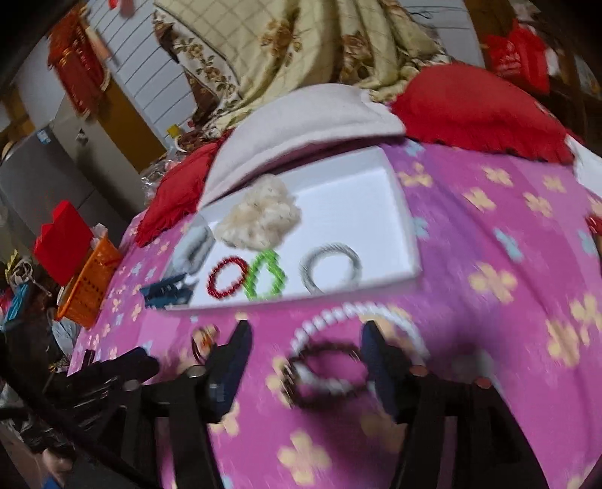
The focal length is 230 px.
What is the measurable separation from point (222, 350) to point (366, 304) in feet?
0.41

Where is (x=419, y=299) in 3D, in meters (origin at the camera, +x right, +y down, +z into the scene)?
(0.092, 0.026, 0.166)

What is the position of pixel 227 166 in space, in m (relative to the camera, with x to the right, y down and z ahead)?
(-0.149, -0.198, 0.408)

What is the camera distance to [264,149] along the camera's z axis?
369 millimetres

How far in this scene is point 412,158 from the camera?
0.27 metres

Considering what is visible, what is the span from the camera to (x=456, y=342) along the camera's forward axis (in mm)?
132

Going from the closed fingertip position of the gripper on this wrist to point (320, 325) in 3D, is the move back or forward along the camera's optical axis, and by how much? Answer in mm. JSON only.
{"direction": "forward", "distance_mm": 59}

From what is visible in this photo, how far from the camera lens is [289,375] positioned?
0.17 meters

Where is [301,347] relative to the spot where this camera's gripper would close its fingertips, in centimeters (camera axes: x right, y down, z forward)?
(-0.2, 3.0, 5.4)

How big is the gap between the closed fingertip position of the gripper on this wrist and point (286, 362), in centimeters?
7.1

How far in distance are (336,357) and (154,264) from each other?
452mm

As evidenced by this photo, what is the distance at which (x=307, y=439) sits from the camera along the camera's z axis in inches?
5.35

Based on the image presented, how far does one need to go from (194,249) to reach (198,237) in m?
0.02

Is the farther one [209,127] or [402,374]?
[209,127]

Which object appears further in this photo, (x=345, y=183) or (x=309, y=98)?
(x=309, y=98)

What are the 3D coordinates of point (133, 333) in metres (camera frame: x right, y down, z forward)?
(-0.302, 0.119, 0.320)

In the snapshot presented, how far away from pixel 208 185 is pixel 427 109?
0.44 meters

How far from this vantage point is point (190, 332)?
0.26m

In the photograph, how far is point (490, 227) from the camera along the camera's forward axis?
16.1 centimetres

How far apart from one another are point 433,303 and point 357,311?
0.06 m

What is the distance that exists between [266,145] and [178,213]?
0.982 feet

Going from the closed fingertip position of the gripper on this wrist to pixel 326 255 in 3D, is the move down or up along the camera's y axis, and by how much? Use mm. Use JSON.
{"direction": "up", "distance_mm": 48}

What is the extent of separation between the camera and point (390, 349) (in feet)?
0.33

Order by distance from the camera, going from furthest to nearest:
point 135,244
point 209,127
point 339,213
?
point 209,127
point 135,244
point 339,213

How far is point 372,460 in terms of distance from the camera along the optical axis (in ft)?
0.35

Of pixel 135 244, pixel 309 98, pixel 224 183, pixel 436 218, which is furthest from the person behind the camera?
pixel 135 244

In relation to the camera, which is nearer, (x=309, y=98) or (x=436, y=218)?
(x=436, y=218)
